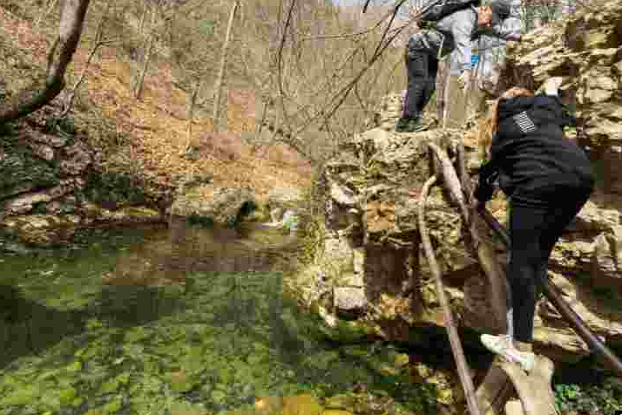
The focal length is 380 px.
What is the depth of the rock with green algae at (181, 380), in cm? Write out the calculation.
Opposite edges: (168, 380), (196, 380)
Actual size ≈ 29.2 cm
Apparent size = 196 − 168 = 28 px
Depth = focal length × actual size / apparent size = 380 × 29.2 / 28 = 396.3 cm
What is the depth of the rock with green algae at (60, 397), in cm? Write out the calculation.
Opposite edges: (38, 400), (81, 395)
Actual size ≈ 39.3 cm
Apparent size = √((81 − 38)² + (400 − 395)²) = 43 px
Depth = focal length × actual size / apparent size = 380 × 39.3 / 43 = 347.3 cm
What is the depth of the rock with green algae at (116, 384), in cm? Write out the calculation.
Opposite edges: (103, 392), (129, 373)
Actual size ≈ 31.1 cm
Apparent size = √((129 − 103)² + (392 − 373)²) = 32 px
Depth = focal length × actual size / apparent size = 380 × 31.1 / 32 = 369.3 cm
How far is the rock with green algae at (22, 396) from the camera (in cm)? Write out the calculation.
Opposite edges: (2, 393), (43, 396)
Actual size ≈ 36.6 cm
Apparent size = √((43 − 2)² + (396 − 393)²) = 41 px
Depth = focal length × actual size / apparent size = 380 × 36.6 / 41 = 339.2 cm
